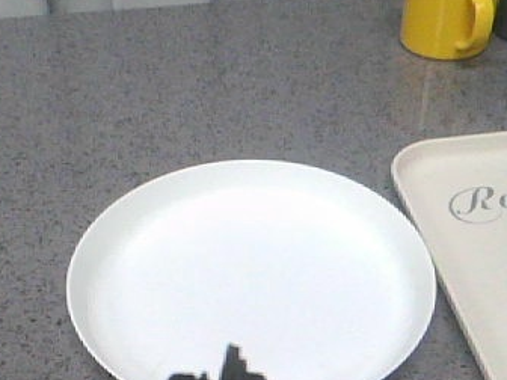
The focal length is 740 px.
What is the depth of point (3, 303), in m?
0.394
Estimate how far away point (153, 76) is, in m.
0.572
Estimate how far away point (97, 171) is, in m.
0.482
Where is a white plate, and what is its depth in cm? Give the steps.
Pixel: (281, 261)
Edge pixels: (72, 261), (432, 308)
Apparent size = √((432 − 72)² + (308 − 261)²) = 363 px
Real size ≈ 18.4 cm
Depth = focal length × real size / apparent size = 740 × 18.4 / 363 = 37.5 cm
